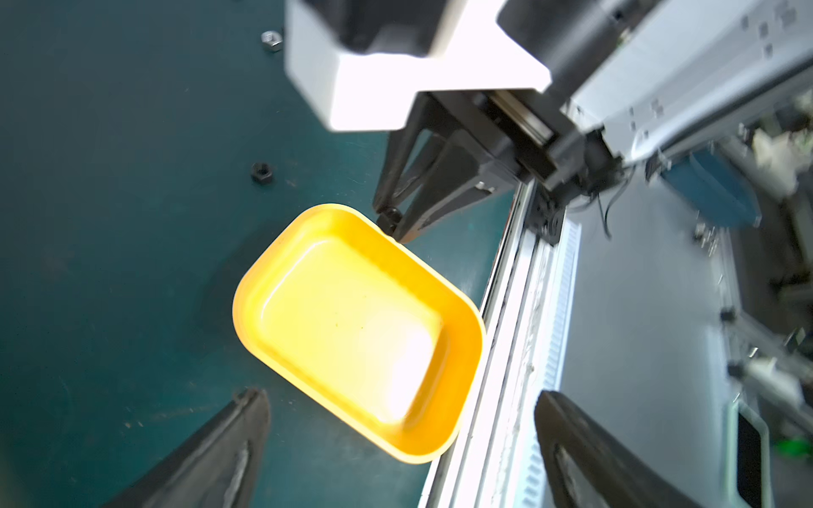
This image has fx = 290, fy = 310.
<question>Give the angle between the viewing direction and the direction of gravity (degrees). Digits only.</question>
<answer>28</answer>
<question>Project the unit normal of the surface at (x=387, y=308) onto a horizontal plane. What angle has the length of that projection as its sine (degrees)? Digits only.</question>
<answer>1</answer>
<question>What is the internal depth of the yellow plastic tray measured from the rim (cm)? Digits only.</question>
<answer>6</answer>
